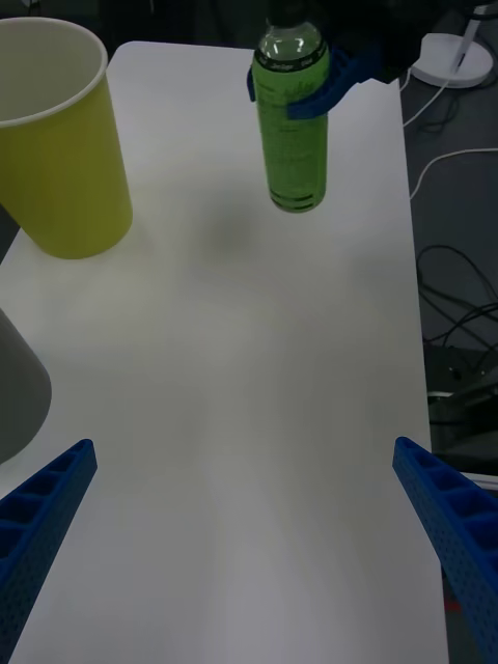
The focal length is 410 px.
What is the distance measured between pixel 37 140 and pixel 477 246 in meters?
1.664

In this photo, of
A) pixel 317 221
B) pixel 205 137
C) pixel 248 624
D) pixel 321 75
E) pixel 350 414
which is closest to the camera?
pixel 321 75

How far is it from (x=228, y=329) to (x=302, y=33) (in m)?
0.323

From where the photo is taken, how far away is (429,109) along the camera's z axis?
202.1cm

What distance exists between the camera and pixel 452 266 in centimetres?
158.0

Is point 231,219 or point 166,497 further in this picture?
point 231,219

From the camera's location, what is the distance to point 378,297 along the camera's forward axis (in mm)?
541

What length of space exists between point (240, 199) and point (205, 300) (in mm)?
197

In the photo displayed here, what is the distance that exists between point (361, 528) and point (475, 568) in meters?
0.349

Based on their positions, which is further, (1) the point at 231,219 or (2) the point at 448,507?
(1) the point at 231,219

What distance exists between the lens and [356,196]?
0.637 m

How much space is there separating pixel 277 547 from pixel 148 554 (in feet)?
0.430

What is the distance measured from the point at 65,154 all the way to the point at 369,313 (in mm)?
406

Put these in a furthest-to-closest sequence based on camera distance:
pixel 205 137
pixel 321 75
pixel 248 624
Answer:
1. pixel 205 137
2. pixel 248 624
3. pixel 321 75

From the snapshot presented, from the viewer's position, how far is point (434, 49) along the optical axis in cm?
216.8

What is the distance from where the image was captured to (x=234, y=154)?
70.5cm

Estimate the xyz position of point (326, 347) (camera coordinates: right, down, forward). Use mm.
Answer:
(99, 16, 511)

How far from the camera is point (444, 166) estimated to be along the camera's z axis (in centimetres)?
183.1

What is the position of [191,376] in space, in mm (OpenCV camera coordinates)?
(-69, 52, 502)

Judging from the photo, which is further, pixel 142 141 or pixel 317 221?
pixel 142 141

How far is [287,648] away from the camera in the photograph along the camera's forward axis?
373 millimetres

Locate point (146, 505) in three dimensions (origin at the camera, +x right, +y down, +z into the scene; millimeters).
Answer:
(-107, 183, 433)

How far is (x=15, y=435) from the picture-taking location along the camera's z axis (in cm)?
43.7
